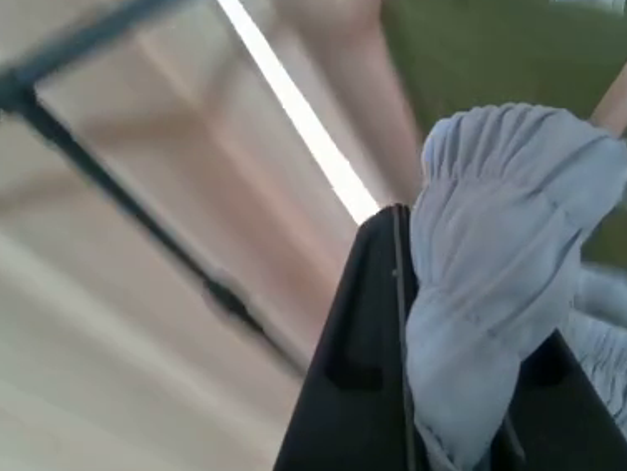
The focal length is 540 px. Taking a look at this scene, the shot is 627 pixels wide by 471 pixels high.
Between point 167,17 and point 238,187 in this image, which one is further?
point 238,187

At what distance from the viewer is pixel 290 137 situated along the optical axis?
0.692 meters

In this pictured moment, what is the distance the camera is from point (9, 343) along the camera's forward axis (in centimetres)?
88.0

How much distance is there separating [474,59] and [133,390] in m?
0.830

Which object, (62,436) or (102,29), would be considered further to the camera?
(62,436)

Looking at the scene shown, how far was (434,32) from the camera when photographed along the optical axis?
54.4cm

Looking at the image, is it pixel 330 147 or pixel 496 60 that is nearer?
pixel 496 60

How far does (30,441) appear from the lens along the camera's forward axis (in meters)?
1.047

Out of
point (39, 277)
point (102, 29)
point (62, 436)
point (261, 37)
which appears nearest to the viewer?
point (102, 29)

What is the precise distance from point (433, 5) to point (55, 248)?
55.3 centimetres

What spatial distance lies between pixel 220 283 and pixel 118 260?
0.255 meters

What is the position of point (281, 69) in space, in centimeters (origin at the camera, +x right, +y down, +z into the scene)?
(-3.4, -18.4, 61.4)

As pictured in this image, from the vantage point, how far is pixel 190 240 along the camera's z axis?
767 mm

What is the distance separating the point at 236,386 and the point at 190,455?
0.986ft

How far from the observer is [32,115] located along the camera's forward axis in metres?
0.454

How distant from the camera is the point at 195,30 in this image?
1.991ft

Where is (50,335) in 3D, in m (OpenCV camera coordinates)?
(-0.405, 0.156, 0.897)

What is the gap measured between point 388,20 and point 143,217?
0.325 m

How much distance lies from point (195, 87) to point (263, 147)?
0.109 meters

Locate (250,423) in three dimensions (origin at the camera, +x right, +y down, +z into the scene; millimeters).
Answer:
(-123, 370, 1086)

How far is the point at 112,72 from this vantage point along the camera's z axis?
63.8cm

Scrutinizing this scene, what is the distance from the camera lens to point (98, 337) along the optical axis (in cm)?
90.3

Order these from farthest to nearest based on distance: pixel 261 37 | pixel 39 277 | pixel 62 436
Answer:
pixel 62 436 > pixel 39 277 > pixel 261 37
